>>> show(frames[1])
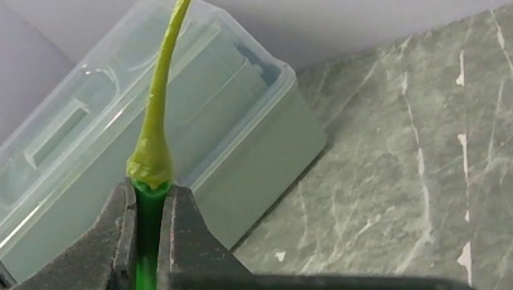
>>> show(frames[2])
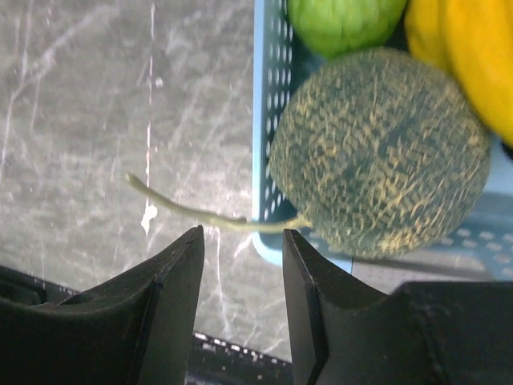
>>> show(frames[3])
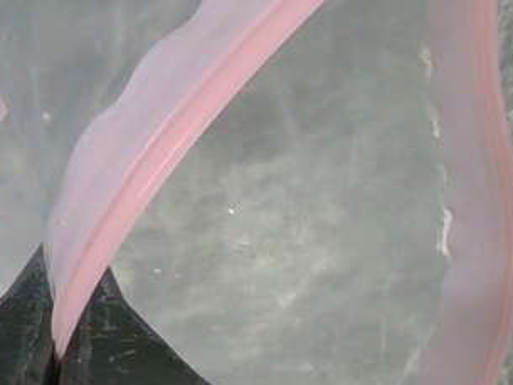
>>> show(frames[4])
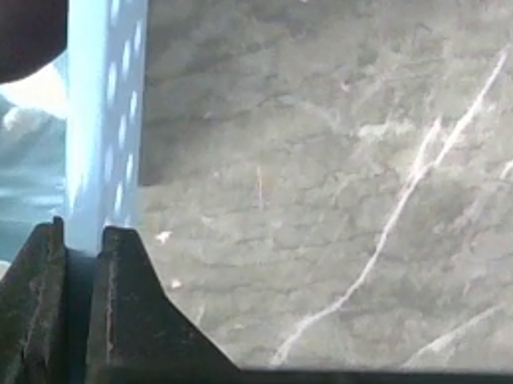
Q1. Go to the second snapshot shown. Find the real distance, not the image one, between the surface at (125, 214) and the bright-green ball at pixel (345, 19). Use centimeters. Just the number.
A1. 27.9

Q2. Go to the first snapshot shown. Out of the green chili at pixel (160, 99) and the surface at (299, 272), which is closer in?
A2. green chili at pixel (160, 99)

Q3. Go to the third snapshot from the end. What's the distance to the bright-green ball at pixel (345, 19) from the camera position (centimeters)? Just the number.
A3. 18.8

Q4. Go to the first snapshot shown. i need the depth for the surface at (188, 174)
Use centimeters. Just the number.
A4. 53.9

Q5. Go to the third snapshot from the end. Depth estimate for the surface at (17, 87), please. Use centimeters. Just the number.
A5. 35.4

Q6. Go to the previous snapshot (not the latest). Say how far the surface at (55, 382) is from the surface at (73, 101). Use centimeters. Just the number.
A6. 30.7

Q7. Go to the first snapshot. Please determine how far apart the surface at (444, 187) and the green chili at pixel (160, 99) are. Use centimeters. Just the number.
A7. 42.6

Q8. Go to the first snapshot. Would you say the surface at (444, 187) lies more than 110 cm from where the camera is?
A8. No.

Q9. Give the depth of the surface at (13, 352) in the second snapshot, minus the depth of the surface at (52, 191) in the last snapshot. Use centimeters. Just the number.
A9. -17.6

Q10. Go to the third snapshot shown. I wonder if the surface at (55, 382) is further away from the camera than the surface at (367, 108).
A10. No.

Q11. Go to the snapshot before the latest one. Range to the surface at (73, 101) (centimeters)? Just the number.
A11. 37.3

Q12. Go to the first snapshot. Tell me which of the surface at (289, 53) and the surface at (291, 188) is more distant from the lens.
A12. surface at (289, 53)

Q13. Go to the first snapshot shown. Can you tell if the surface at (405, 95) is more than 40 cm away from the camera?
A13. Yes.

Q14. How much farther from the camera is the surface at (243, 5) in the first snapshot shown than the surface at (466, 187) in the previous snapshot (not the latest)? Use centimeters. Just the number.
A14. 30.2

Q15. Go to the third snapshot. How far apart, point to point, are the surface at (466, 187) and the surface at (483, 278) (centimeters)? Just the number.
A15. 4.7

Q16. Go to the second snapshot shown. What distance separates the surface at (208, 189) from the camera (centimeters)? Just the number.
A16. 32.6

